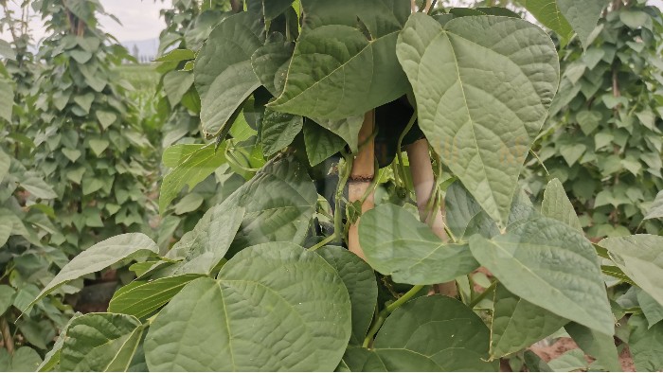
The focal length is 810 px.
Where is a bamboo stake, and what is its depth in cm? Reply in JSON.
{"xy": [425, 195], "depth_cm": 65.2}
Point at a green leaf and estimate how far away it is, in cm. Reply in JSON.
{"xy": [478, 93], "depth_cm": 54.8}
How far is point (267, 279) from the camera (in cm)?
58.3
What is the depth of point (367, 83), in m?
0.579
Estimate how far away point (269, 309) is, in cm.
56.5
